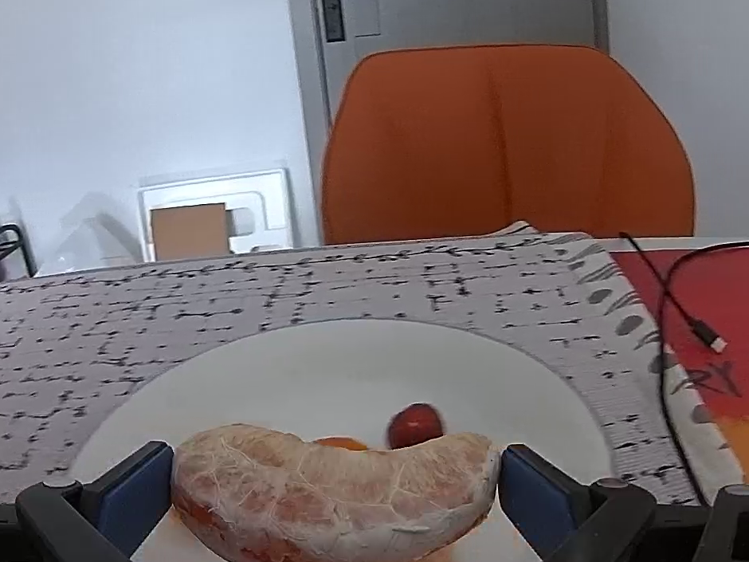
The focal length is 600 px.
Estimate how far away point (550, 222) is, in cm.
72.0
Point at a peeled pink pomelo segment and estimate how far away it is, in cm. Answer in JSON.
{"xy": [275, 504], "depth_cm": 10.7}
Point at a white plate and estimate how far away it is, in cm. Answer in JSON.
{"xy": [311, 381], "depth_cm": 28.3}
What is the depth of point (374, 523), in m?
0.10
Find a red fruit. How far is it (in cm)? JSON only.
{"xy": [417, 424], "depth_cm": 23.5}
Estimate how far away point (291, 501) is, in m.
0.11
